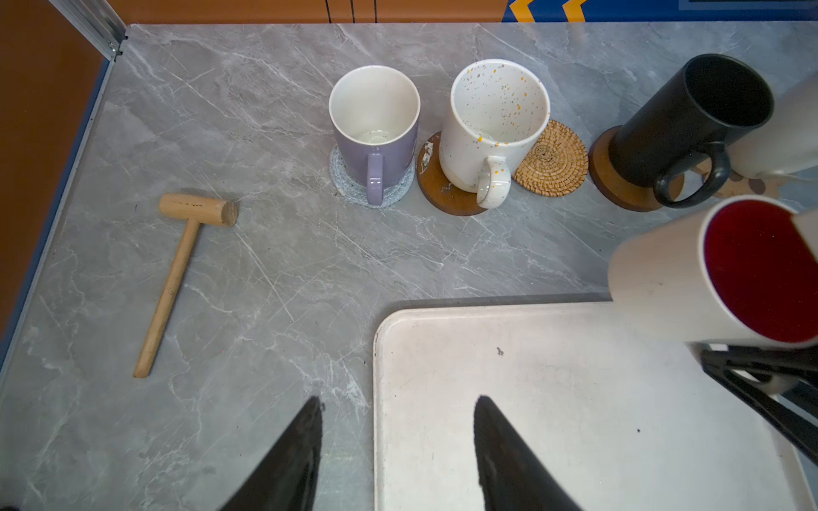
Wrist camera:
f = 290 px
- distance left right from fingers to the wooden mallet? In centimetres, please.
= left by 23.1
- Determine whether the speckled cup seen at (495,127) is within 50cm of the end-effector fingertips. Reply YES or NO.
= YES
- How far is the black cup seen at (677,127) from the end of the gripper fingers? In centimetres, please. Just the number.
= 36.0
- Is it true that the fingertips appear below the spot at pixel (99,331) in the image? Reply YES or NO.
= YES
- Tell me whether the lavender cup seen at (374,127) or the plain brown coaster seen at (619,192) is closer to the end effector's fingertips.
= lavender cup
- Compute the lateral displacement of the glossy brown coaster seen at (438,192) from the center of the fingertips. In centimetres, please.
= right by 4.4
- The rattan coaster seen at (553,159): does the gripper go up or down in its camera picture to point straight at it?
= up
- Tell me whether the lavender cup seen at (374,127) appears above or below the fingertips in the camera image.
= above
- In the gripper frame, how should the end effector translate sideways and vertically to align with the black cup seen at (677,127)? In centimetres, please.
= right by 26.7 / up by 6.2
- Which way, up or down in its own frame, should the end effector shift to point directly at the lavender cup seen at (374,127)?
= up
